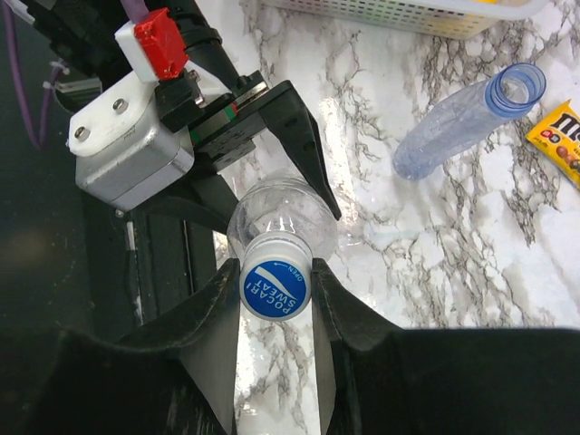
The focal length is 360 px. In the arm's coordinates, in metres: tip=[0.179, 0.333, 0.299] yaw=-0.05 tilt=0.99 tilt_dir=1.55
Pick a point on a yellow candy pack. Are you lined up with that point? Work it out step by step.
Yellow candy pack: pixel (555, 136)
Going straight down, the gripper lands at: (277, 266)
Gap right in the picture: about 0.306 m
Gap up in the picture: about 0.144 m
Picture right, in the arm's axes = (cos(yaw), sin(yaw)) = (cos(-0.05), sin(-0.05)) = (0.999, -0.050)
Picture up, in the arm's axes = (-sin(yaw), cos(yaw)) = (0.050, 0.999)
Move = gap right * picture right + gap up * picture up = 0.306 * (0.999, -0.050) + 0.144 * (0.050, 0.999) = (0.313, 0.129) m
Goal = tip + move = (0.179, 0.333) + (0.313, 0.129) = (0.492, 0.462) m
Length of the move = sqrt(0.313^2 + 0.129^2) = 0.339 m
Lined up (within 0.02 m)? 0.339 >= 0.02, so no
